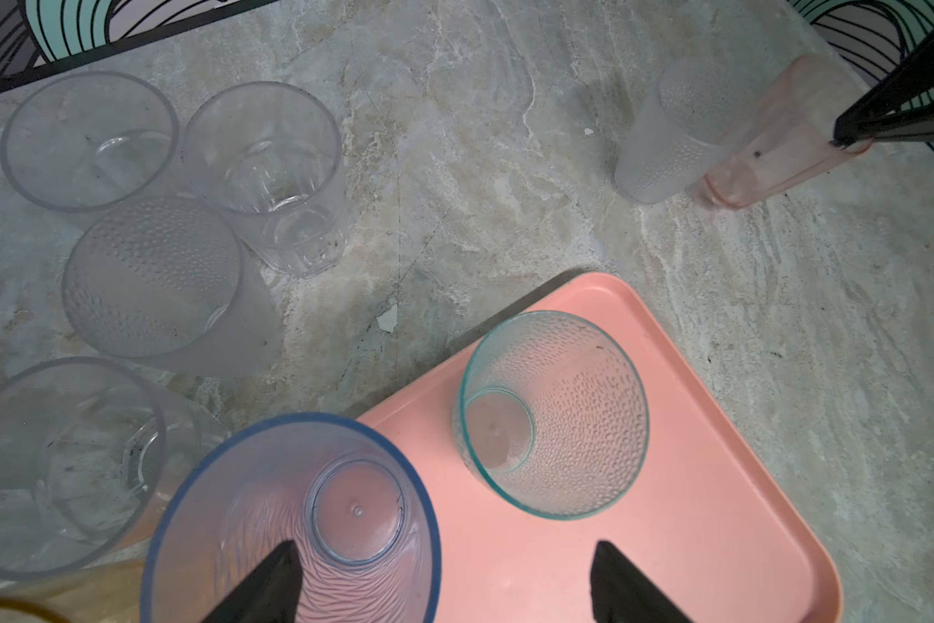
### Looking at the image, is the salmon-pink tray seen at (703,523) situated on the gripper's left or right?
right

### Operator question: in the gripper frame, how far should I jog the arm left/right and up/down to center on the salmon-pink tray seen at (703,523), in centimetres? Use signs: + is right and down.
(17.9, 13.5)

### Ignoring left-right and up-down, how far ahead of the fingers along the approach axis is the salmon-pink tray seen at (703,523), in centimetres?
11.6

